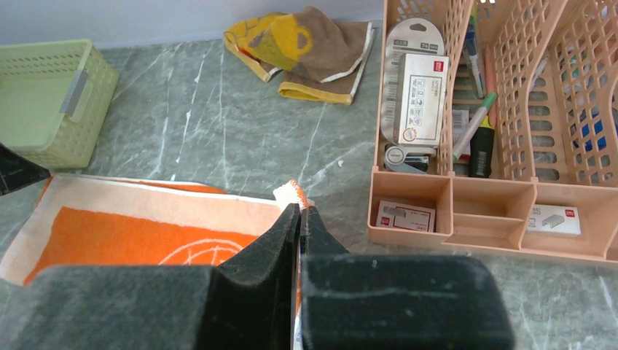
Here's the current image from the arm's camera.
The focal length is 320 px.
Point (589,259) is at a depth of 324 millimetres.
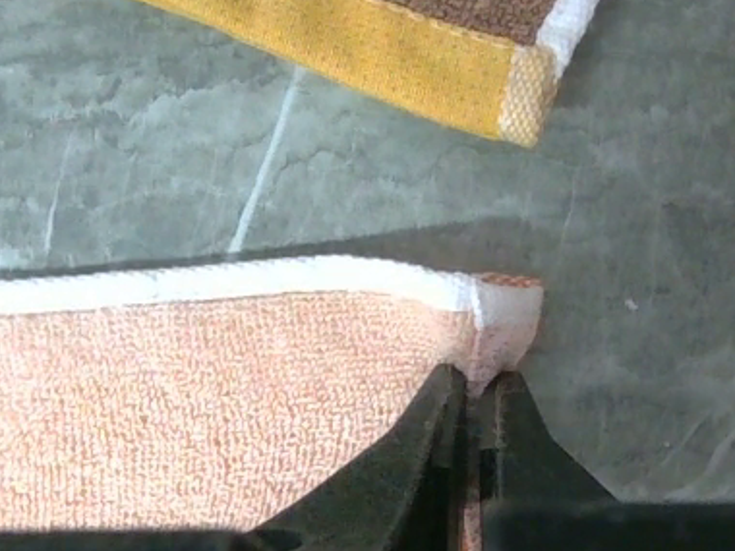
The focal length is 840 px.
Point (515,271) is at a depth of 148 millimetres.
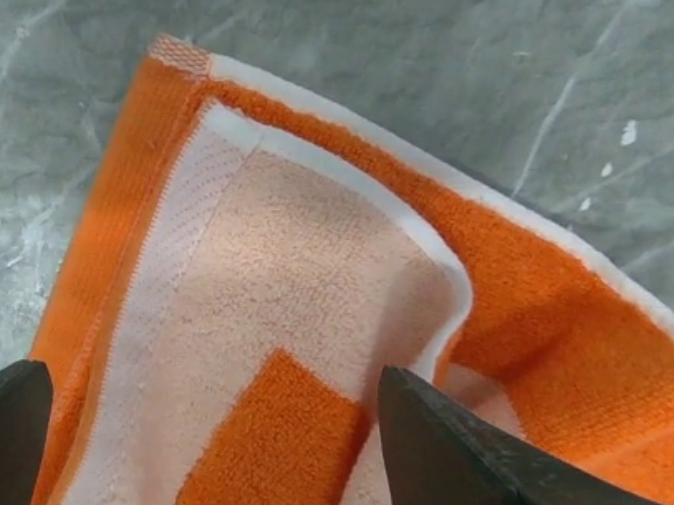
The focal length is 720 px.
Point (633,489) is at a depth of 243 millimetres.
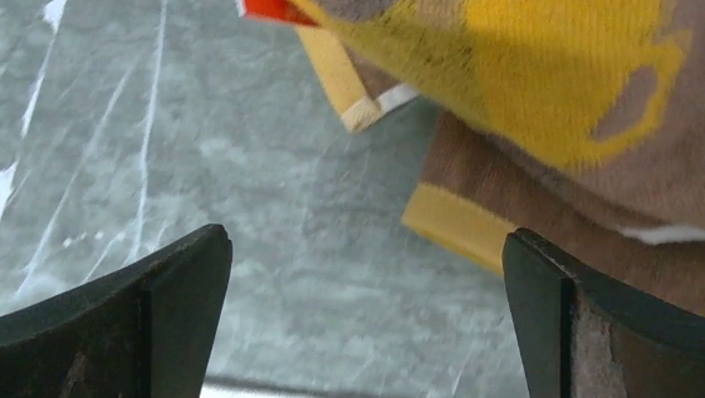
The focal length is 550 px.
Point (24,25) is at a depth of 223 millimetres.
